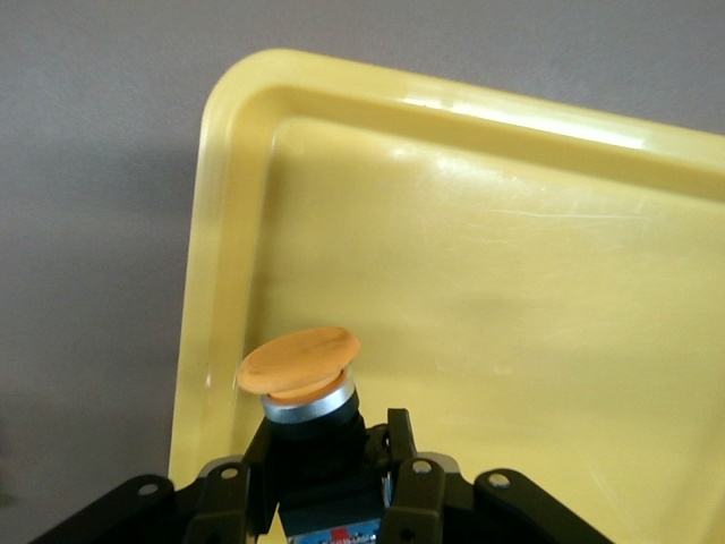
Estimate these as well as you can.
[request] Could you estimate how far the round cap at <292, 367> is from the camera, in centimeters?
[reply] 12.7 centimeters
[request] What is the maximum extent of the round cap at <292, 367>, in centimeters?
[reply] 3.7 centimeters
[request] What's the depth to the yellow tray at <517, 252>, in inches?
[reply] 8.7 inches
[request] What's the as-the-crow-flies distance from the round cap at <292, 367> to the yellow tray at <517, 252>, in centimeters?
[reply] 14.1 centimeters
